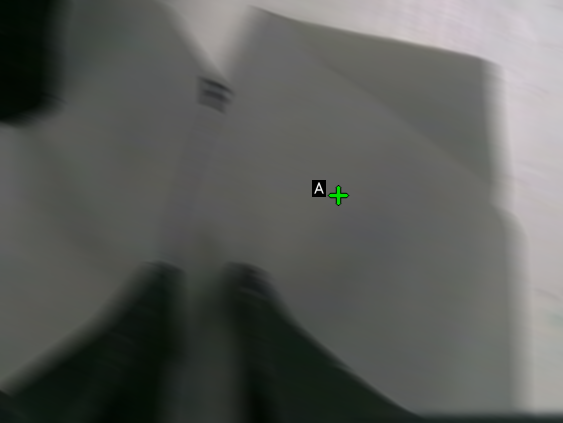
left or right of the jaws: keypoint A Right, judging by the image.
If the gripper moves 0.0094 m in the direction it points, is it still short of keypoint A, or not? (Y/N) Y
